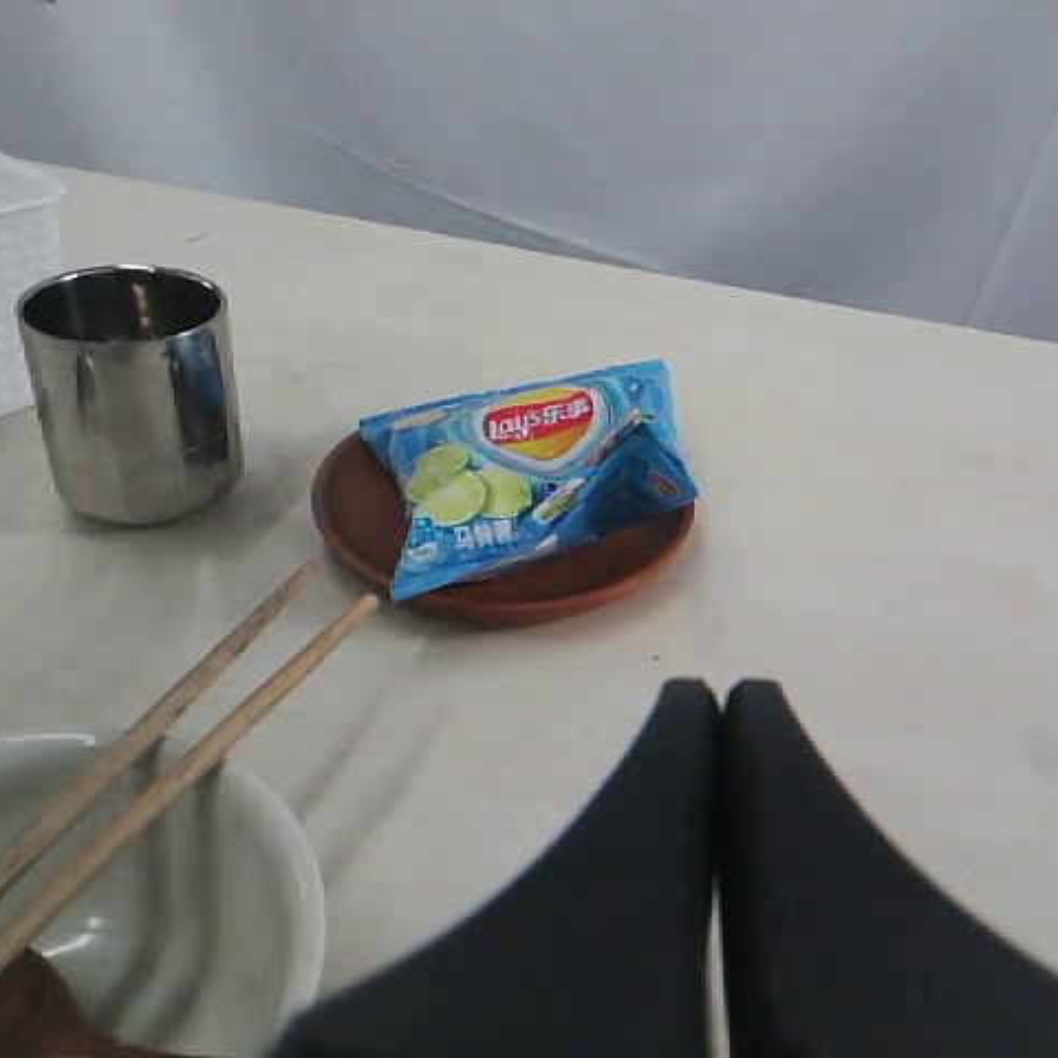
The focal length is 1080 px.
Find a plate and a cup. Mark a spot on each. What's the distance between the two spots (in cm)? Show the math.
Plate: at (543, 585), depth: about 40.8 cm
Cup: at (124, 389), depth: about 37.9 cm
Gap in the image plane: about 15.7 cm
Depth gap = 40.8 - 37.9 = 2.9 cm
Straight-line distance = sqrt(gap in the image plane^2 + depth gap^2) = sqrt(15.7^2 + 2.9^2) = 16.0 cm
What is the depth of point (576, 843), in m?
0.081
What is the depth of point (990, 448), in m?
0.557
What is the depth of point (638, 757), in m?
0.096
